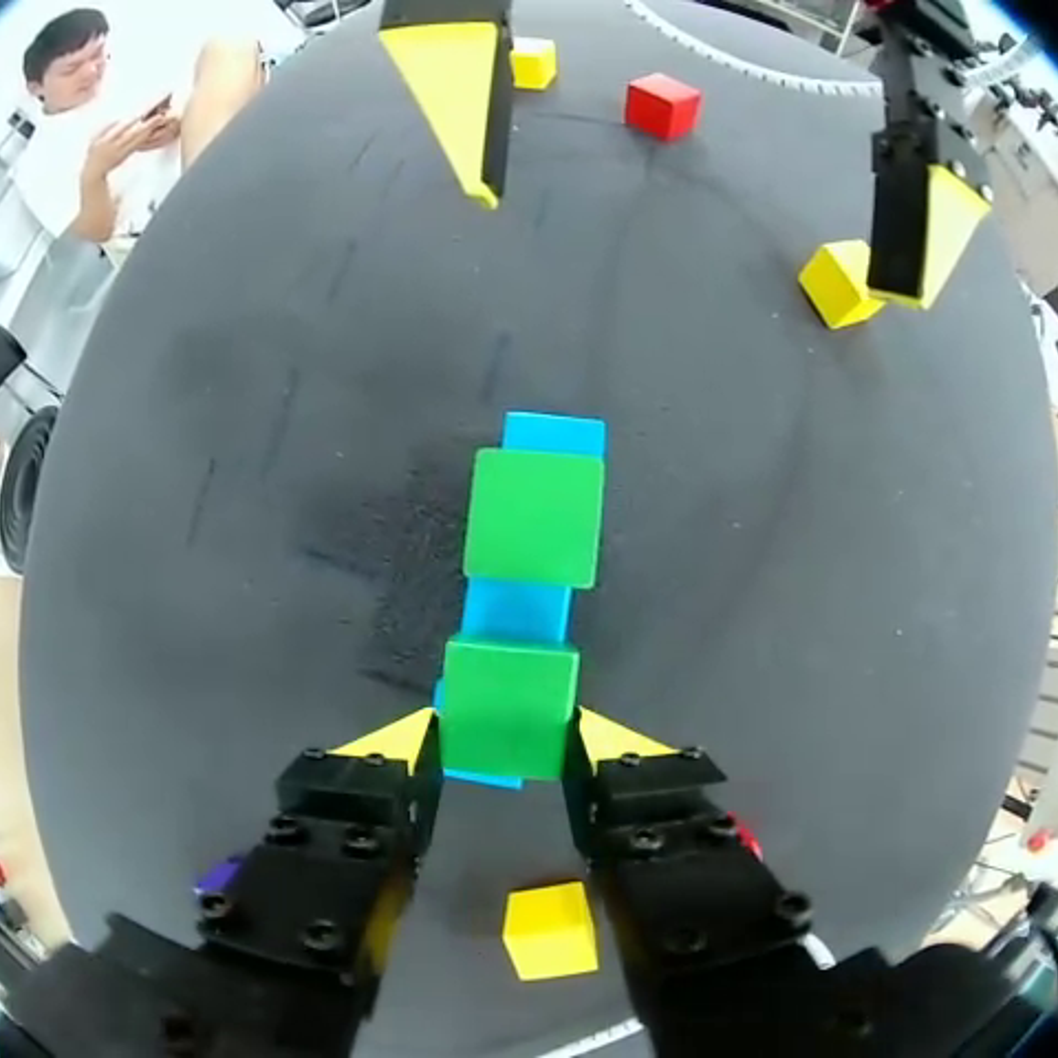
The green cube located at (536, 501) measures 1.2 inches across.
